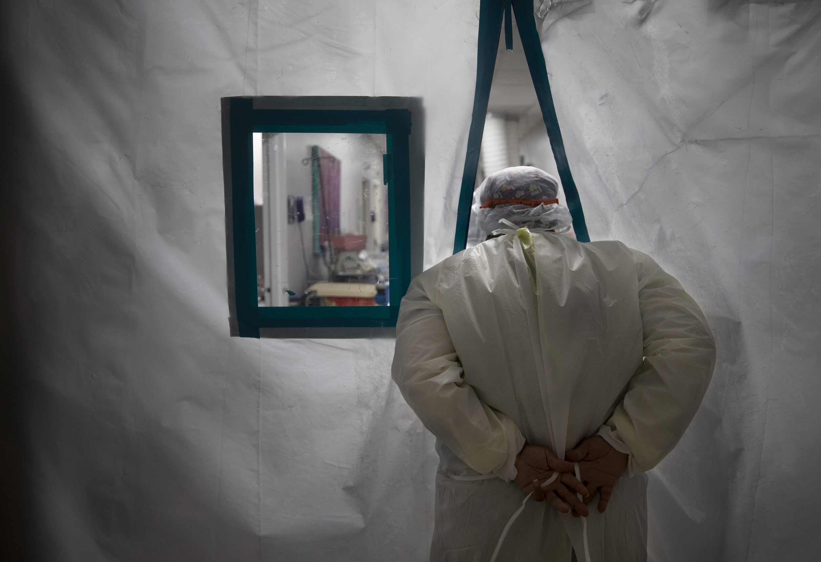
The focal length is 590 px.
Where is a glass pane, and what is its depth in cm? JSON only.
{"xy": [320, 220], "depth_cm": 130.4}
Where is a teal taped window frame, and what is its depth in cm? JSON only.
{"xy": [245, 220], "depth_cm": 130.7}
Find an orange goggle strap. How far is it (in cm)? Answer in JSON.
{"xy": [517, 203], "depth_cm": 123.5}
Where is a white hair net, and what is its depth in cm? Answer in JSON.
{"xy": [520, 200], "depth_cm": 123.7}
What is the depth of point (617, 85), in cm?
125.2
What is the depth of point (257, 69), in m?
1.26
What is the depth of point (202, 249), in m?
1.30
